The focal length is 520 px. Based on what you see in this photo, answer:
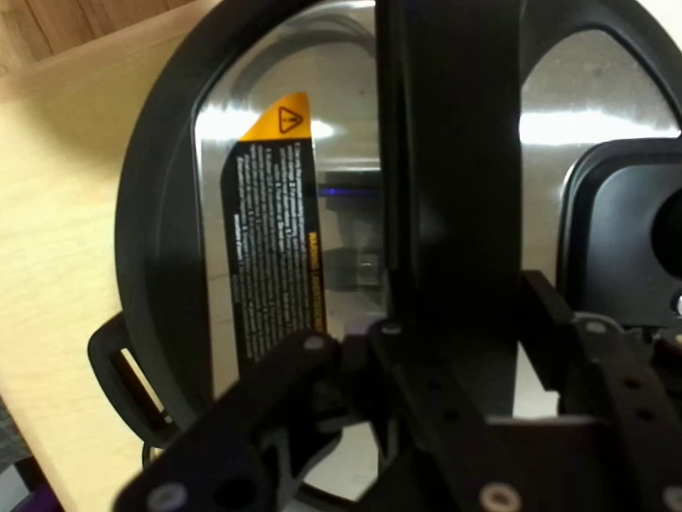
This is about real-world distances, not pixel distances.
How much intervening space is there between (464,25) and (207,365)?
0.485 feet

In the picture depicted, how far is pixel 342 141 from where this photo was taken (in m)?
0.175

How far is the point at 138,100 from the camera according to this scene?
469 millimetres

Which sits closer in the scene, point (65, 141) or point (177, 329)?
point (177, 329)

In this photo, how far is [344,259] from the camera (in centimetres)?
18.0

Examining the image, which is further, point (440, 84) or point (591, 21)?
point (591, 21)

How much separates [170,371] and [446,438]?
0.149 meters

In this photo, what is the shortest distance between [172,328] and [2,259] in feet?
1.291

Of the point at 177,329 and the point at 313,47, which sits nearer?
the point at 313,47

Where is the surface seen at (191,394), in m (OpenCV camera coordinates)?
(-0.058, 0.054, 0.207)

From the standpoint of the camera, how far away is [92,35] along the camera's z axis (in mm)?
1165

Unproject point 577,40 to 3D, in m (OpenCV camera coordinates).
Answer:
(0.085, -0.078, 0.182)

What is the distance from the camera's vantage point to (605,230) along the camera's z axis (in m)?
0.180

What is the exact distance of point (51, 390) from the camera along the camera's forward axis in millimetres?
533

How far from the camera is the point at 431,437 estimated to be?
83 millimetres

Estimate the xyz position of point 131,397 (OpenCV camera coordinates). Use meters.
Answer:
(-0.111, 0.075, 0.284)

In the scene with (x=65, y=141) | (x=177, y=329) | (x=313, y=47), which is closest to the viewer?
(x=313, y=47)

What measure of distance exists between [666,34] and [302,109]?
0.467ft

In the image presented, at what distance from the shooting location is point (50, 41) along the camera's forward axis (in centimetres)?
117.5

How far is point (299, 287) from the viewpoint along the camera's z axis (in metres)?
0.185

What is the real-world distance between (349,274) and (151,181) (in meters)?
0.078

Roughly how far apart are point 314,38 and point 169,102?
56 millimetres

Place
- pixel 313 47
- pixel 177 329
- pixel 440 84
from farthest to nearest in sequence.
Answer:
pixel 177 329 > pixel 313 47 > pixel 440 84
